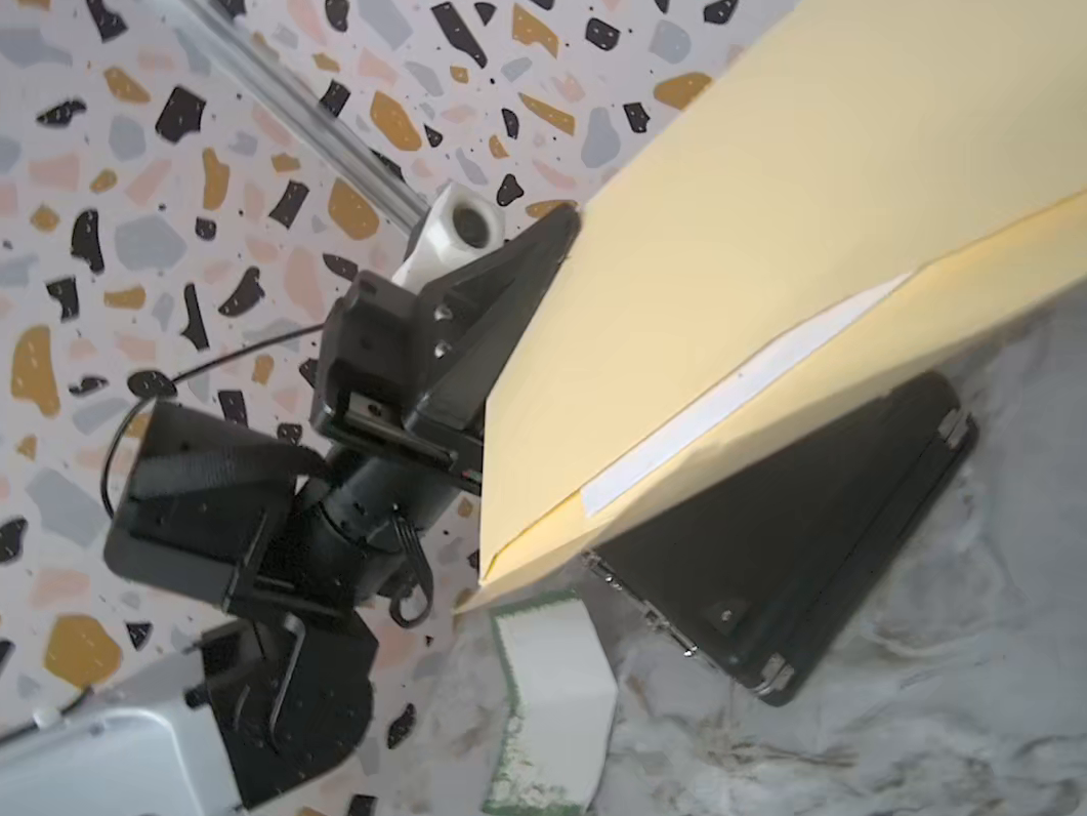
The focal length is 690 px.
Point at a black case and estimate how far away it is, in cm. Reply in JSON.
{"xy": [747, 571], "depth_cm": 42.0}
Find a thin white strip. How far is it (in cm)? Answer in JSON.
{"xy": [801, 340], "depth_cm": 14.8}
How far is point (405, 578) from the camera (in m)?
0.326
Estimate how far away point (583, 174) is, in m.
0.667
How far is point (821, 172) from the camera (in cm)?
16.1
